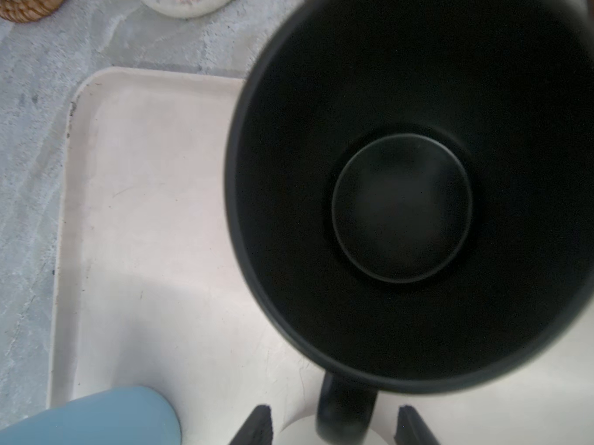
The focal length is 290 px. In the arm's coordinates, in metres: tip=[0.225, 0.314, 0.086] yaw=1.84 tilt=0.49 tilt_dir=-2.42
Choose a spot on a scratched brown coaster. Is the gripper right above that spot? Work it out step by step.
Scratched brown coaster: at (31, 13)
Spot straight below the gripper: (330, 422)
Offset right in the picture ~ -0.208 m
Offset up in the picture ~ 0.193 m
Picture right, in the arm's axes = (cos(yaw), sin(yaw)) = (cos(1.84), sin(1.84)) = (-0.266, 0.964)
Picture up, in the arm's axes = (-sin(yaw), cos(yaw)) = (-0.964, -0.266)
Move = offset right * picture right + offset up * picture up = -0.208 * (-0.266, 0.964) + 0.193 * (-0.964, -0.266) = (-0.131, -0.252) m
Target = tip + move = (0.225, 0.314) + (-0.131, -0.252) = (0.094, 0.062) m
Length of the move = sqrt((-0.131)**2 + (-0.252)**2) = 0.284 m
Lined up (within 0.02 m)? 0.284 >= 0.02, so no
